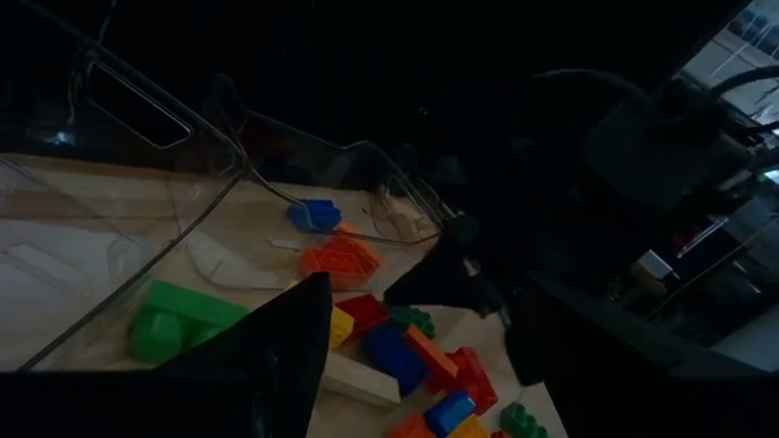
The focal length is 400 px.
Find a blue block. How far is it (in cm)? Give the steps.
Position in the image: (391, 353)
Edges: (372, 329), (419, 384)
Span in the image = √((419 - 372)² + (384 - 329)²) = 72 px
Real span ≈ 6.6 cm
Distance from the camera = focal length · real span / span in the image = 400 · 6.6 / 72 = 36.7 cm
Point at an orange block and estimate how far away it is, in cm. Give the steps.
Position in the image: (440, 363)
Edges: (405, 332), (454, 379)
Span in the image = √((454 - 405)² + (379 - 332)²) = 68 px
Real span ≈ 6.5 cm
Distance from the camera = focal length · real span / span in the image = 400 · 6.5 / 68 = 38.2 cm
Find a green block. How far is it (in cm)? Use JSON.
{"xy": [407, 315], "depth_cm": 42.5}
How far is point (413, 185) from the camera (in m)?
0.724
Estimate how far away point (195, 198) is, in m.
0.384
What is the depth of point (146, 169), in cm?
36.8
